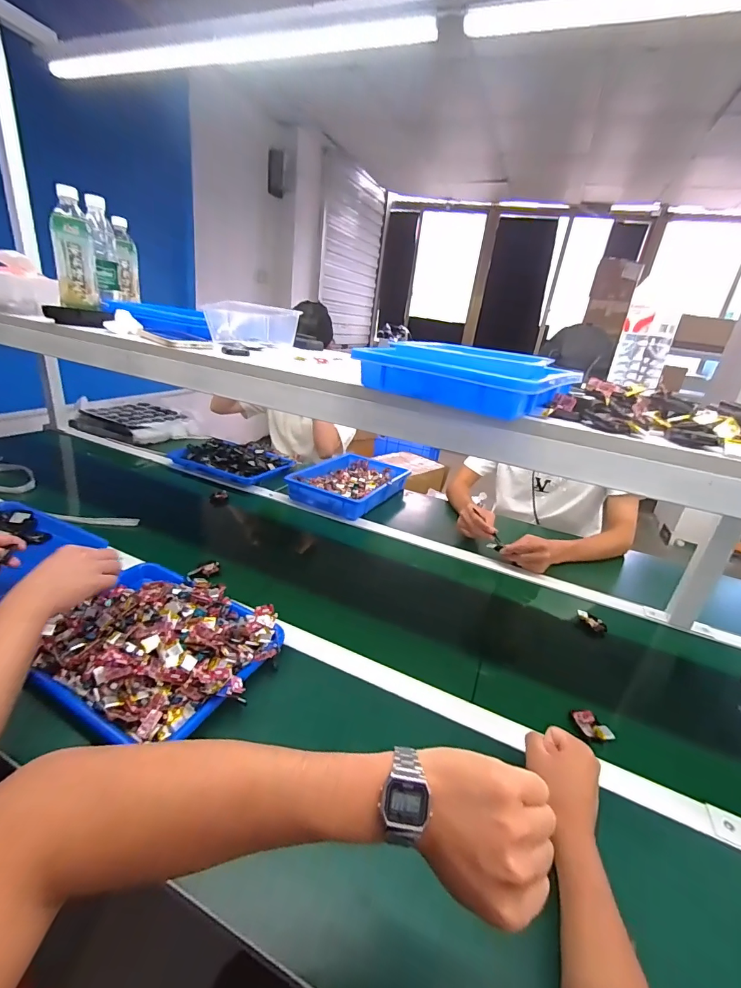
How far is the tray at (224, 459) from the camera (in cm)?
131.8
